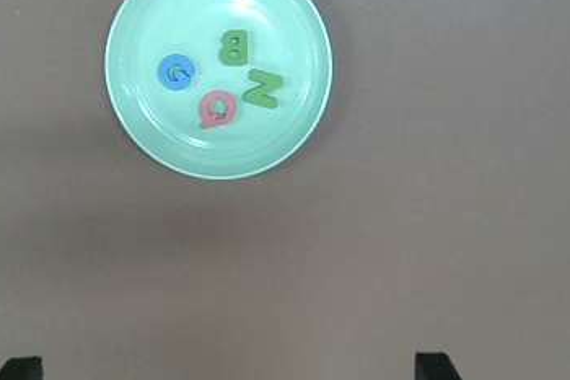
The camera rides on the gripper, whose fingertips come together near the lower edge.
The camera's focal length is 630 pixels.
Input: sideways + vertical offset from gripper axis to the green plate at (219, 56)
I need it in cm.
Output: 3.2 centimeters left, 8.4 centimeters up
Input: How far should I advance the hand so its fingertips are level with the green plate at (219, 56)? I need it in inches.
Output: roughly 16.5 inches
